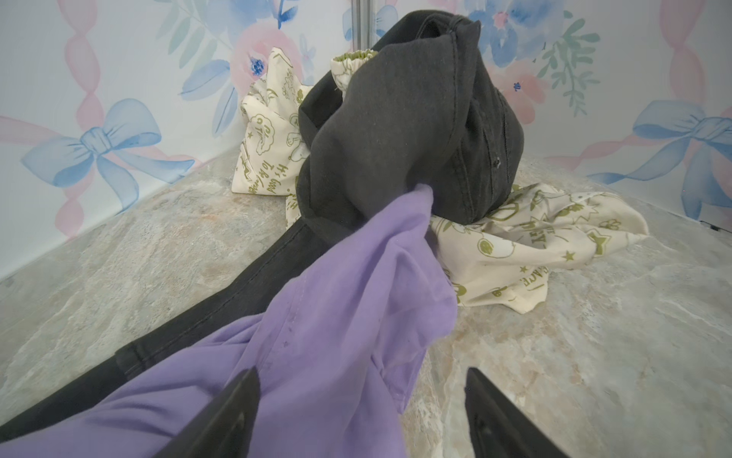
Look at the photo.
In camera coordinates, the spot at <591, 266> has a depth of 0.297 m.
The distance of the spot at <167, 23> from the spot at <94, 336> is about 0.362 m.
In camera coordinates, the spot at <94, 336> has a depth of 0.262 m.
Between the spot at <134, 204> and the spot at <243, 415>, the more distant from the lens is the spot at <134, 204>.
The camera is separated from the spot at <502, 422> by 0.068 m.
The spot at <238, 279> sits 0.259 m from the camera.
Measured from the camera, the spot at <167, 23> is 0.333 m away.
